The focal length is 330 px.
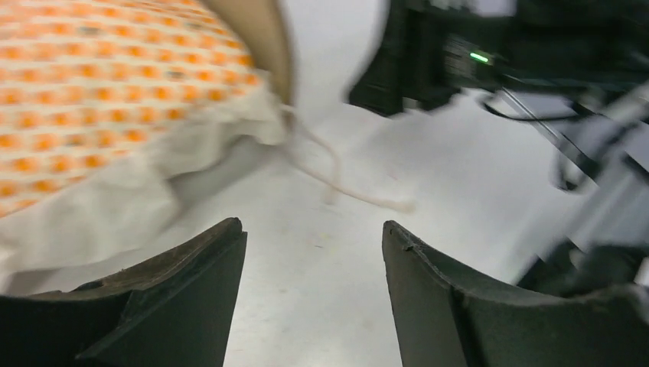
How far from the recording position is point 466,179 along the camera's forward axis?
498 millimetres

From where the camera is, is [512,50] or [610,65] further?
[512,50]

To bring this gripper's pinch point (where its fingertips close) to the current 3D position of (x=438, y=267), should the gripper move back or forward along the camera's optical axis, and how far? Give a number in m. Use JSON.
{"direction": "back", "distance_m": 0.060}

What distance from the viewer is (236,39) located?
34.0 cm

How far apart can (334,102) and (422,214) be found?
21.6 centimetres

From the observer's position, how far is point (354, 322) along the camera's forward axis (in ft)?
1.330

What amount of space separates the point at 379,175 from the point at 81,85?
14.14 inches

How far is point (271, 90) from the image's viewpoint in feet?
1.146

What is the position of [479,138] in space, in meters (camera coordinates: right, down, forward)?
(0.251, -0.080, 0.527)

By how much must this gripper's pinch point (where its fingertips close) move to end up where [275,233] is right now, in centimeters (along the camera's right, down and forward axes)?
(-5.6, 4.3, 28.3)

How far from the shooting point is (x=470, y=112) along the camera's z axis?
0.544 m

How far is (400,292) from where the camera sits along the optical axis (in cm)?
11.2

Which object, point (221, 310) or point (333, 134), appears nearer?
point (221, 310)

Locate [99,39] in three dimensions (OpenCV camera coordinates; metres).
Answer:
(-0.199, -0.132, 0.291)

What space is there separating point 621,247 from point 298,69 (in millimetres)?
470

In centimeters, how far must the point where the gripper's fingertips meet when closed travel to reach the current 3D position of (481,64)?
19.1

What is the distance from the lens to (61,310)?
1.84 inches

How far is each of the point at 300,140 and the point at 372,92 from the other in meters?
0.191

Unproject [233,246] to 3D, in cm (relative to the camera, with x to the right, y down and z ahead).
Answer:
(-3.5, 2.3, 12.8)

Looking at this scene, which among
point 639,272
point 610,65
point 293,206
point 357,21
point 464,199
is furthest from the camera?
point 357,21

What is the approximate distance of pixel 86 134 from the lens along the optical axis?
288 mm

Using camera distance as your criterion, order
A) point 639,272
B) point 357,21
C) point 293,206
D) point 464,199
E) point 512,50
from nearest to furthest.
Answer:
1. point 512,50
2. point 639,272
3. point 293,206
4. point 464,199
5. point 357,21

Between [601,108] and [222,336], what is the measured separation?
255 mm

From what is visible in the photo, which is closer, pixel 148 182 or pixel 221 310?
pixel 221 310

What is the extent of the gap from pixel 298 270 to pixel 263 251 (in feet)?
0.166

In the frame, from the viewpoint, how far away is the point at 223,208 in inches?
17.14

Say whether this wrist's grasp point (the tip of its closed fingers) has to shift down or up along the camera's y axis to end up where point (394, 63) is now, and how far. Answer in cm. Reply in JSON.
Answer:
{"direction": "up", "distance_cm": 12.2}
